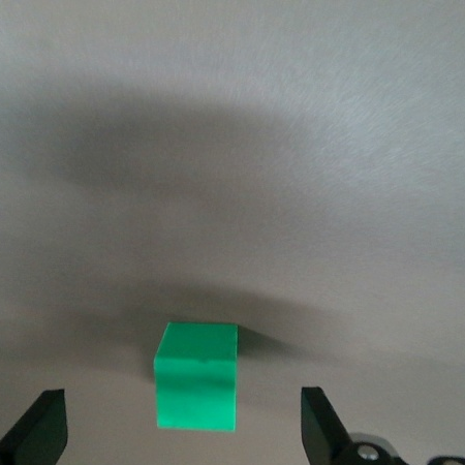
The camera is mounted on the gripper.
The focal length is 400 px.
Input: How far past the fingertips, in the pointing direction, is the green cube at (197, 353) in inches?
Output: The green cube at (197, 353) lies ahead of the gripper tips, along the gripper axis, by 0.2 inches.
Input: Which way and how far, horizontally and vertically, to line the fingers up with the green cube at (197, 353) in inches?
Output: You point straight at the green cube at (197, 353) after moving 0.2 inches right and 0.6 inches up.
